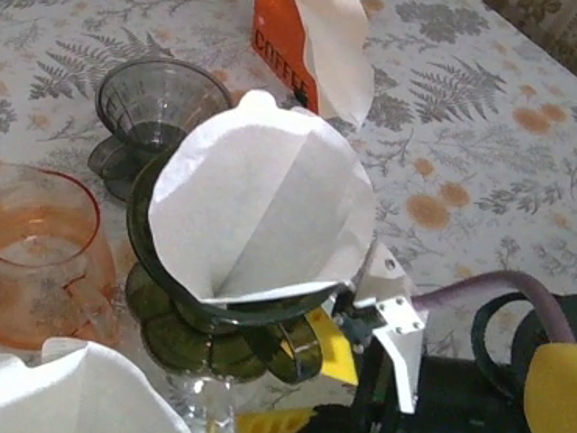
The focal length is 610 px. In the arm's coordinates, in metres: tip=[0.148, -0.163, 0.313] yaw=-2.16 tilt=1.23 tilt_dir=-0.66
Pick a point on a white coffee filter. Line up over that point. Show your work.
White coffee filter: at (248, 203)
Going straight down, the gripper lands: below the image
Gap right in the image ≈ 0.042 m
Gap up in the image ≈ 0.152 m
Image right, in the arm's axes = (cos(yaw), sin(yaw)) = (cos(-2.16), sin(-2.16)) = (-0.556, -0.831)
Image up, in the arm's axes = (-sin(yaw), cos(yaw)) = (0.831, -0.556)
Move = gap right × image right + gap up × image up = 0.042 × (-0.556, -0.831) + 0.152 × (0.831, -0.556) = (0.103, -0.119) m
Goal = tip + move = (0.148, -0.163) + (0.103, -0.119) = (0.251, -0.282) m
Distance to move = √(0.103² + (-0.119)²) = 0.157 m
Lined up before the move (within 0.02 m)? 0.157 ≥ 0.02, so no
